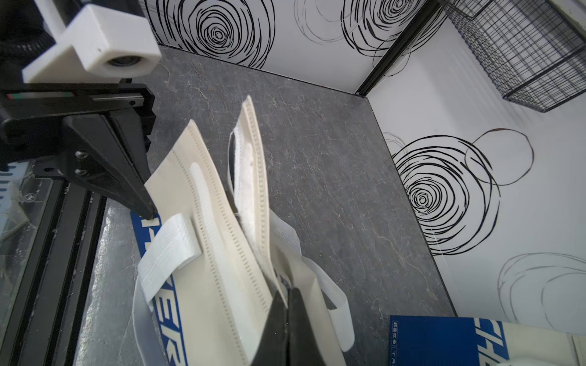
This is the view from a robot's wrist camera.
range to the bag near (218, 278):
12 cm
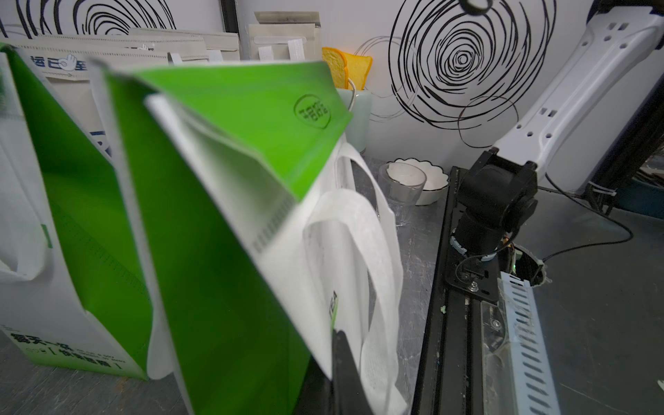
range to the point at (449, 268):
36 cm
